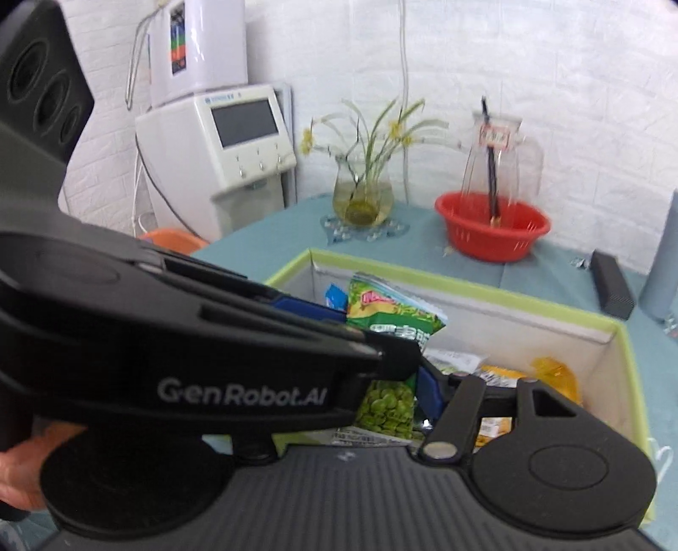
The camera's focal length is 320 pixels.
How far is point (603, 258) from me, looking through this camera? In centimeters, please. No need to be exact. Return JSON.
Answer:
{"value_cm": 38}
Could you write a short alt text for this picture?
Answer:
A black gripper holds a green snack packet over a box of packets on a blue-green table, with a vase of flowers and a red basket behind.
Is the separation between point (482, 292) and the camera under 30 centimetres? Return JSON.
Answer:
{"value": true}
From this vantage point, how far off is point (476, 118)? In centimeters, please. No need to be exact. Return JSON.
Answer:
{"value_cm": 41}
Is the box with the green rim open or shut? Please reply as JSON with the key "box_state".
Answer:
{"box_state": "open"}
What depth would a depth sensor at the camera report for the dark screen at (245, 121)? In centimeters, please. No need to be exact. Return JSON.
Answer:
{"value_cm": 60}
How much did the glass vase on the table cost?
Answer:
I can't tell what the vase cost from this photo.
